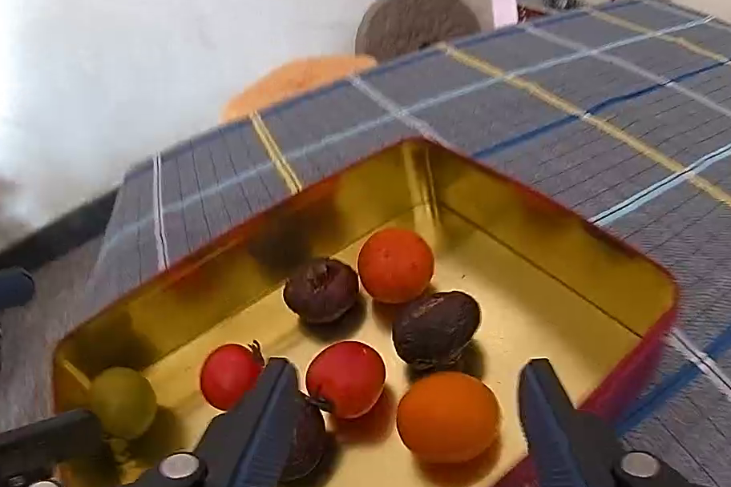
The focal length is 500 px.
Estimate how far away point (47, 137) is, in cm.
134.6
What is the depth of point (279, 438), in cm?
9.2
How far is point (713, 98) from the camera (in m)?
0.357
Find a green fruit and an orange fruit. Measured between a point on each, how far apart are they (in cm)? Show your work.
Green fruit: pixel (123, 400), depth ≈ 19.3 cm
Orange fruit: pixel (394, 259), depth ≈ 23.4 cm
Offset across the image ≈ 14.1 cm
Depth offset = 23.4 - 19.3 = 4.1 cm
Distance = √(offset across the image² + depth offset²) = √(14.1² + 4.1²) = 14.7 cm
